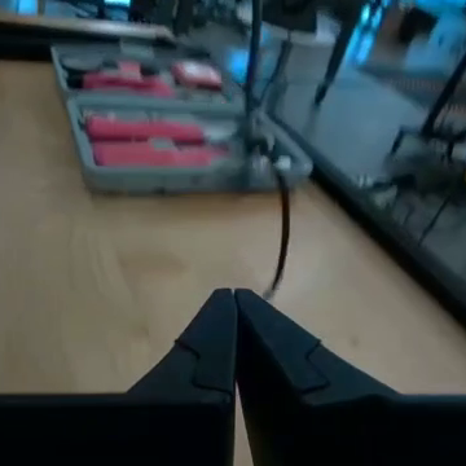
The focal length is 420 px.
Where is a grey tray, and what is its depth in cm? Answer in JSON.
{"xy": [199, 101], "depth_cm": 43.9}
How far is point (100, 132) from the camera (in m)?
0.346
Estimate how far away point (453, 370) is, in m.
0.263
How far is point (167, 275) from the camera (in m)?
0.272
